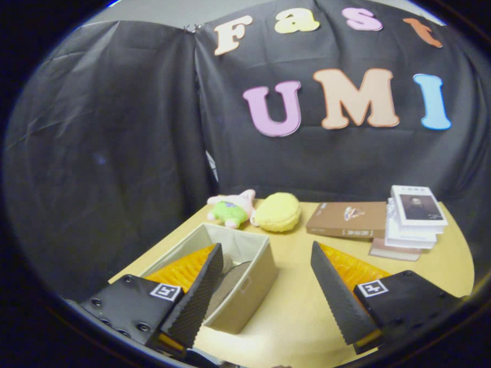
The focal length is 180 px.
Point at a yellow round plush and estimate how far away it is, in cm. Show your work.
Position in the image: (276, 212)
Endpoints: (255, 212), (300, 212)
Span in pixels = 300 - 255 = 45 px
Real span ≈ 16.0 cm
Distance = focal length · real span / span in pixels = 180 · 16.0 / 45 = 64.0 cm
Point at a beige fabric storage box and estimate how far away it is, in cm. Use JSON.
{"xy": [248, 285], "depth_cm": 28.5}
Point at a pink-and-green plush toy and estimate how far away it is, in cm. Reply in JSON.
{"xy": [232, 208], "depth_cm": 65.9}
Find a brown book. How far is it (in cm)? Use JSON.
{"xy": [346, 219], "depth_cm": 55.2}
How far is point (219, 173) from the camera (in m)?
1.109
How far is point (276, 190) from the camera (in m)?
1.050
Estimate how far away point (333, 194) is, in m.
0.905
